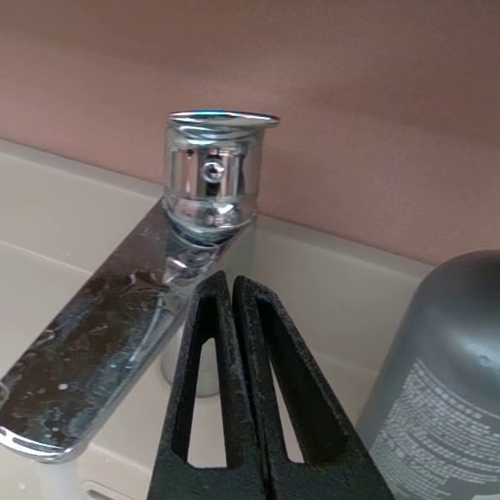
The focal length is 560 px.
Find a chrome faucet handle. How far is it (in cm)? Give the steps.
Position in the image: (214, 137)
Edge pixels: (210, 242), (224, 111)
Apparent size = √((224 - 210)² + (242 - 111)²) = 132 px
True size ≈ 5.5 cm
Distance = focal length · true size / apparent size = 560 · 5.5 / 132 = 23.3 cm
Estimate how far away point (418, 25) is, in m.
0.224
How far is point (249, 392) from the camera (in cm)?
9.6
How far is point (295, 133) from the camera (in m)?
0.277
